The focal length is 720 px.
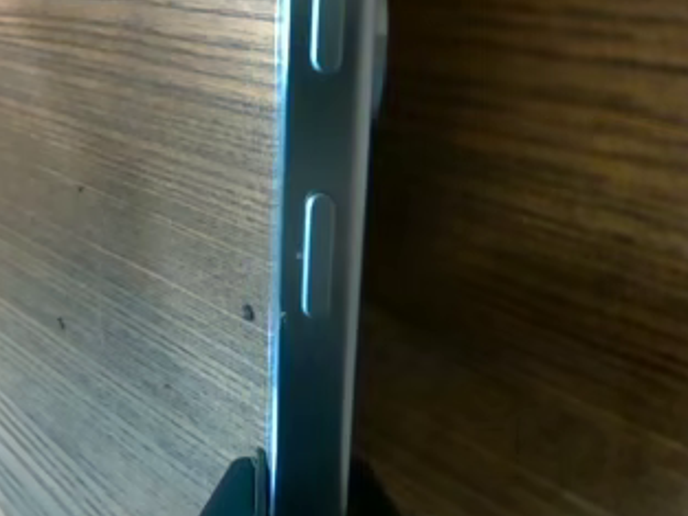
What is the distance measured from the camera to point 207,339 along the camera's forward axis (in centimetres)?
15.7

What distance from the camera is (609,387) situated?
0.331ft

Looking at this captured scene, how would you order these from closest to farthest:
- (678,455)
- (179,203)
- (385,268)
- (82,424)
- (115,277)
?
(678,455)
(385,268)
(179,203)
(115,277)
(82,424)

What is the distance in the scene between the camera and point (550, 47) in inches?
3.77

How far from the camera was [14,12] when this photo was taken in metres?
0.18

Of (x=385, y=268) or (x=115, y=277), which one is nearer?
(x=385, y=268)

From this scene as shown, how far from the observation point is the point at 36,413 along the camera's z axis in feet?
0.73

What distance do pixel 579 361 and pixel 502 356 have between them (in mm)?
12

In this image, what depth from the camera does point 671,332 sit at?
9.4 centimetres

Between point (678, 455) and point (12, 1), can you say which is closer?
point (678, 455)

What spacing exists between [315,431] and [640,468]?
54 millimetres

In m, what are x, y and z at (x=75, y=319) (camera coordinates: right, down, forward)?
(-0.074, 0.017, 0.194)

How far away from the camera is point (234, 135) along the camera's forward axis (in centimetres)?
13.8

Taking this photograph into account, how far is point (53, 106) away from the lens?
0.18 meters

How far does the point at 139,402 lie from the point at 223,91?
87 mm

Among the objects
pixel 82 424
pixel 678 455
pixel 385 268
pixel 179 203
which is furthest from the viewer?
pixel 82 424

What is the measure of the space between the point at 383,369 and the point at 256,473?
45 millimetres

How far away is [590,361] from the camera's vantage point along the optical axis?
10.2 cm

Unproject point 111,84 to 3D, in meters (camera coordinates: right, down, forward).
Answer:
(-0.054, -0.040, 0.162)

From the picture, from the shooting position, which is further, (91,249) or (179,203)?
(91,249)

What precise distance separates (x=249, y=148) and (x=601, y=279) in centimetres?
7.0

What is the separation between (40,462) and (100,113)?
12.5 centimetres

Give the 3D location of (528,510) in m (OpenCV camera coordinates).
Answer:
(0.028, 0.039, 0.113)
